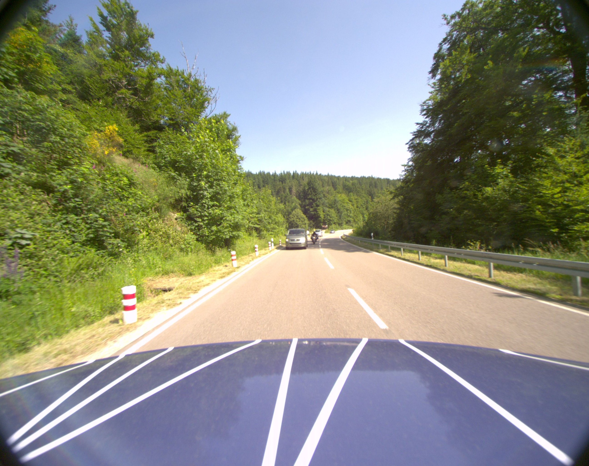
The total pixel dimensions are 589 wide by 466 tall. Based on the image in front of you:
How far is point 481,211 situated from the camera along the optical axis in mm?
13745

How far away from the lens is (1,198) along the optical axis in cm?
565

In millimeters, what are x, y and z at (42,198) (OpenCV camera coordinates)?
(-8142, -1198, 6656)

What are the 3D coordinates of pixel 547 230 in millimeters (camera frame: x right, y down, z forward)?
(11906, -214, 9775)

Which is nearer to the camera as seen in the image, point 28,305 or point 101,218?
point 28,305

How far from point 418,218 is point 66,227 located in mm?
28697

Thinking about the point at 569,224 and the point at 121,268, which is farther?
the point at 569,224

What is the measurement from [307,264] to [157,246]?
6975 millimetres

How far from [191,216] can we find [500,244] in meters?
17.0

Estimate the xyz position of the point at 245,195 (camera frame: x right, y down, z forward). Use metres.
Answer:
(-4.64, -3.64, 18.93)

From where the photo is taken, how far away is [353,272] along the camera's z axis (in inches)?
331

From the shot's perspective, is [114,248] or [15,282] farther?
[114,248]

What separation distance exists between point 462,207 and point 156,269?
17807 millimetres

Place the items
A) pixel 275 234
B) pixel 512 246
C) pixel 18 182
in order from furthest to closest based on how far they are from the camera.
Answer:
pixel 275 234, pixel 512 246, pixel 18 182

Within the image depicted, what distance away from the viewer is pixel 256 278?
25.5 feet

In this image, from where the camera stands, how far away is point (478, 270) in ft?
27.7

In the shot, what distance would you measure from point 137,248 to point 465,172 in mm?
24592

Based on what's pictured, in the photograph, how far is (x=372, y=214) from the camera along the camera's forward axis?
2444 inches

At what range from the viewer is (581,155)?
8.19 meters

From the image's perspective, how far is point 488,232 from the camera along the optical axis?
11375 mm

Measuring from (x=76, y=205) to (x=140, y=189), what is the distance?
4.12 meters

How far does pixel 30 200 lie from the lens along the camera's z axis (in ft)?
20.2

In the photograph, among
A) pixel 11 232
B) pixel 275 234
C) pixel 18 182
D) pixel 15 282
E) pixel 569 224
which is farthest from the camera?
pixel 275 234
